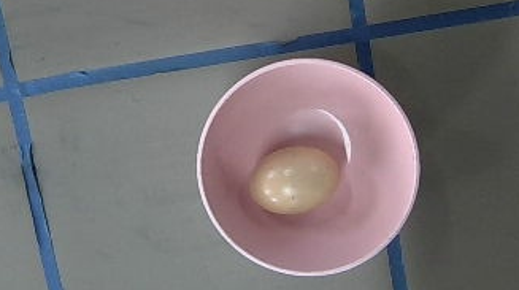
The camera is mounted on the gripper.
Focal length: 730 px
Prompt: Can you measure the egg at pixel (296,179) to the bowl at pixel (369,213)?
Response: 5.3 centimeters.

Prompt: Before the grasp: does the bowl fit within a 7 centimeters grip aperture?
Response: No.

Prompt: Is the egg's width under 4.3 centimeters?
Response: No.

